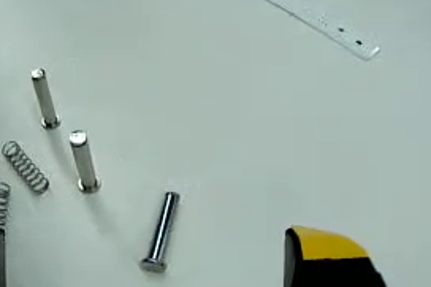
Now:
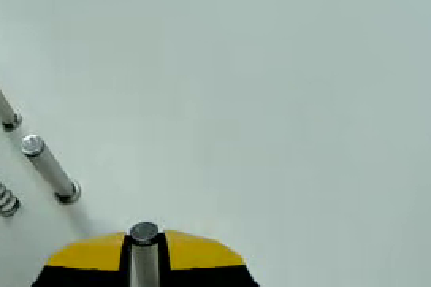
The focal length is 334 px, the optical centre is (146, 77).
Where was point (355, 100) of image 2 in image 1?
[336, 155]
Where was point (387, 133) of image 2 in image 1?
[358, 186]
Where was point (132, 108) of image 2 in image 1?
[154, 130]
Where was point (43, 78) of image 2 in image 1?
[84, 92]
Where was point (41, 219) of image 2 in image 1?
[64, 201]
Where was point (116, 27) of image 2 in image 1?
[150, 63]
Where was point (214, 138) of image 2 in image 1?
[215, 164]
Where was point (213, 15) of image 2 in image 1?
[232, 67]
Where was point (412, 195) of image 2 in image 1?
[371, 238]
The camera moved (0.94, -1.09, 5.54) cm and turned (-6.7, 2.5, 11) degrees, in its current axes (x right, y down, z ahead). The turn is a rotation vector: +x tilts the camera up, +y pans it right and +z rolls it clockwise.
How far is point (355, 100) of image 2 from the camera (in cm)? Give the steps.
Match in image 1: (336, 155)
Lens distortion: too large to triangulate
Depth by eye: about 21.3 cm
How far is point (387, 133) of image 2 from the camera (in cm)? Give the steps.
Match in image 1: (358, 186)
Lens distortion: too large to triangulate
Depth by eye: about 18.9 cm
